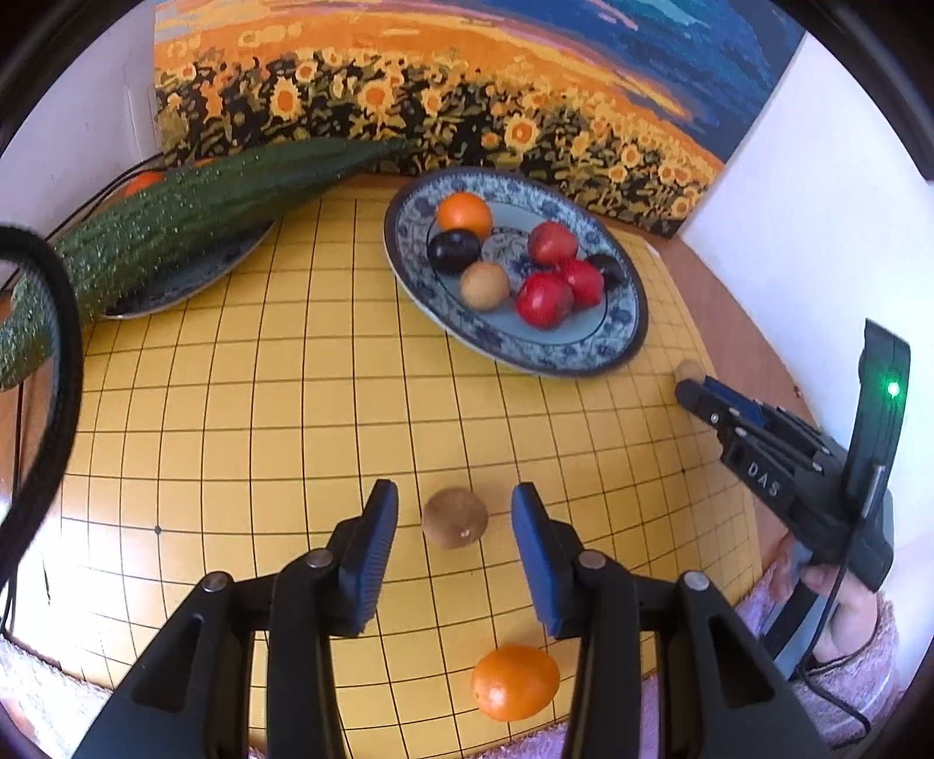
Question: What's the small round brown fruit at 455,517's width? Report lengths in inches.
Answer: 1.0 in

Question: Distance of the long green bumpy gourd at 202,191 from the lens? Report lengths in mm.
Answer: 120 mm

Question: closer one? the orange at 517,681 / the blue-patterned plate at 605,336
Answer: the orange

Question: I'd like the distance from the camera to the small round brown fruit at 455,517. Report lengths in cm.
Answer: 12.5 cm

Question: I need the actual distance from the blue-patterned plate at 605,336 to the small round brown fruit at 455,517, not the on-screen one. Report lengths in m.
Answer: 0.144 m

